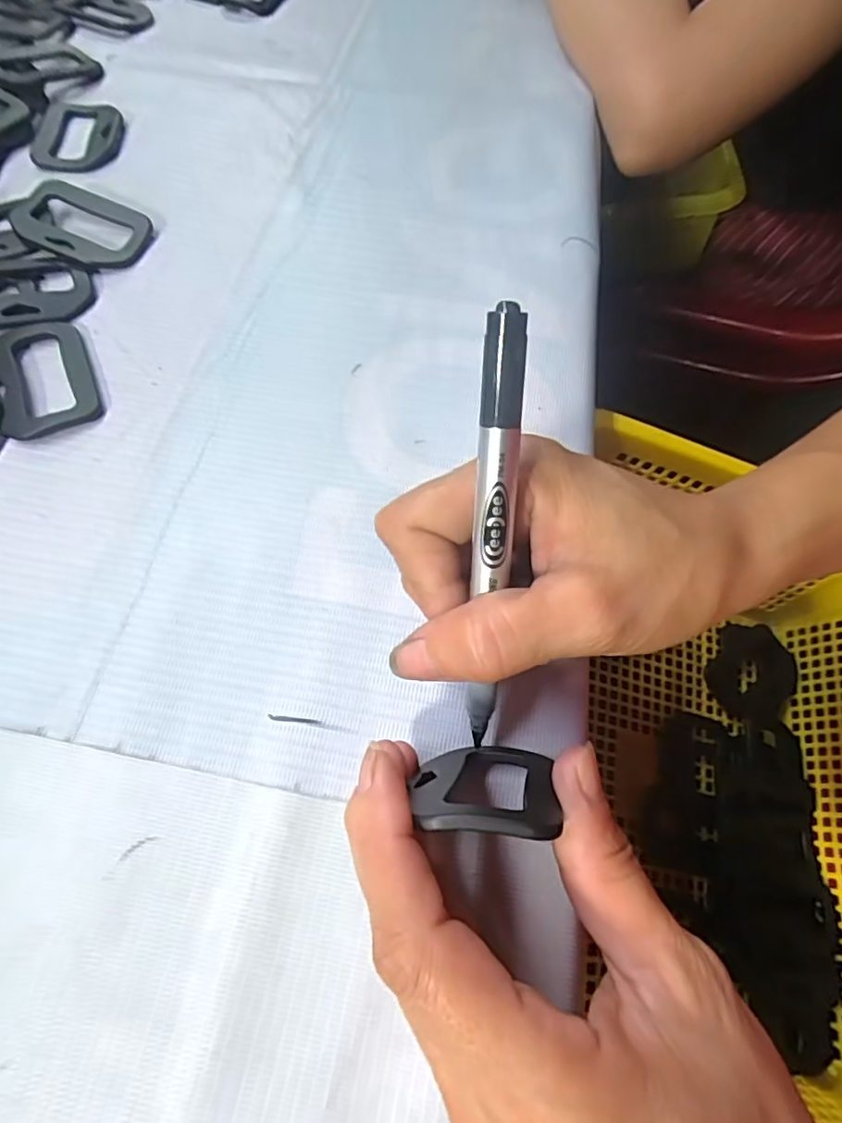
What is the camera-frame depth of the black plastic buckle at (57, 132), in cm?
32.7
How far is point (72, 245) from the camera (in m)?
0.279
